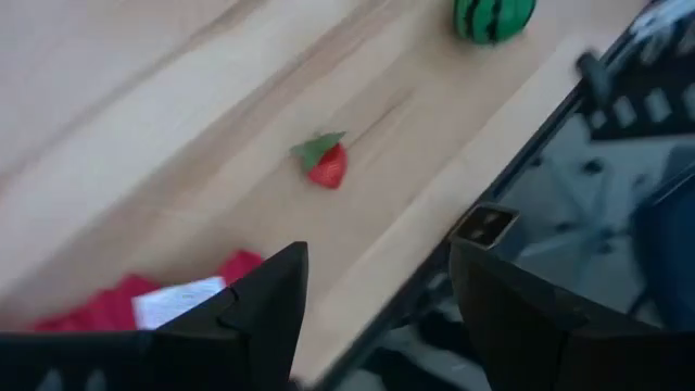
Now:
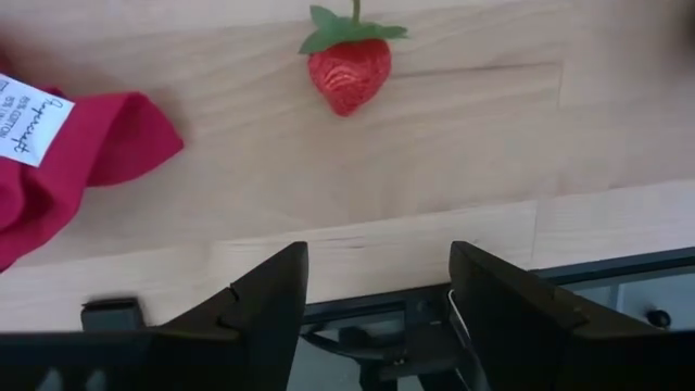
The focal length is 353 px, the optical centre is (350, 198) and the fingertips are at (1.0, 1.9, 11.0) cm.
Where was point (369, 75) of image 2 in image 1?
[344, 160]
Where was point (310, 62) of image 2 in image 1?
[311, 174]
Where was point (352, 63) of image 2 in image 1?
[333, 161]
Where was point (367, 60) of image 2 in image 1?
[339, 154]
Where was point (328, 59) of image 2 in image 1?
[321, 166]
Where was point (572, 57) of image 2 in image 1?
[414, 82]
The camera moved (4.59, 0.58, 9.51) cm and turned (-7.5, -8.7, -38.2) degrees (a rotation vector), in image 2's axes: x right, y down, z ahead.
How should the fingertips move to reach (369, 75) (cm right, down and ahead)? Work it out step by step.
In image 1: (344, 160)
Lens distortion: small
With the camera's turn undone = (344, 160) rotated by (7.5, 8.7, 38.2) degrees = (436, 137)
Shift in x = 436 - 369 = 67 px
Pixels from centre = 436 - 350 = 86 px
Depth = (focal length × move right - pixels from centre × move ahead) / shift = (353 × 4.59 - 86 × 9.51) / 67 = (1620.27 - 817.86) / 67 = 802.41 / 67 = 12.0 cm
Right of the camera = (x - centre x) × depth / focal length = (369 - 350) × 12.0 / 353 = 0.6 cm
Down from the camera = (y - centre y) × depth / focal length = (75 - 198) × 12.0 / 353 = -4.2 cm
From the fingertips = (right, down, depth) - fingertips = (0.6, -4.2, 12.0) - (1.0, 1.9, 11.0) = (-0.4, -6.1, 1.0) cm
Between the fingers? no
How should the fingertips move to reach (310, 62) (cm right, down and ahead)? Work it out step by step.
In image 1: (311, 174)
Lens distortion: small
With the camera's turn undone = (311, 174) rotated by (7.5, 8.7, 38.2) degrees = (399, 128)
Shift in x = 399 - 310 = 89 px
Pixels from centre = 399 - 350 = 49 px
Depth = (focal length × move right - pixels from centre × move ahead) / shift = (353 × 4.59 - 49 × 9.51) / 89 = (1620.27 - 465.99) / 89 = 1154.28 / 89 = 13.0 cm
Right of the camera = (x - centre x) × depth / focal length = (310 - 350) × 13.0 / 353 = -1.5 cm
Down from the camera = (y - centre y) × depth / focal length = (62 - 198) × 13.0 / 353 = -5.0 cm
From the fingertips = (right, down, depth) - fingertips = (-1.5, -5.0, 13.0) - (1.0, 1.9, 11.0) = (-2.5, -6.9, 2.0) cm
Between the fingers? no
